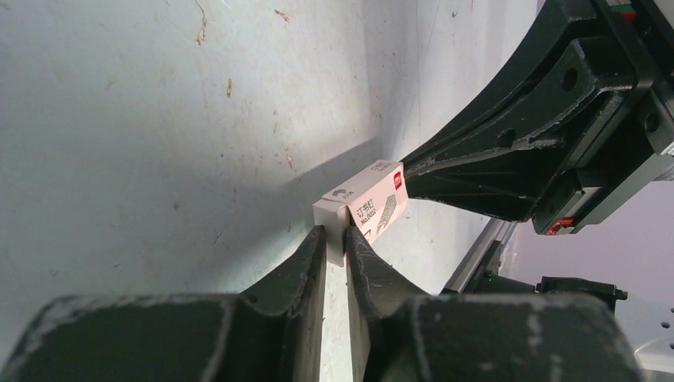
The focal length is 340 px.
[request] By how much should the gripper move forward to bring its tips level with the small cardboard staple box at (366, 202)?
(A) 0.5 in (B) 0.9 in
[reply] A
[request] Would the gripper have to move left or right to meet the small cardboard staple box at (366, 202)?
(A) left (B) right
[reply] B
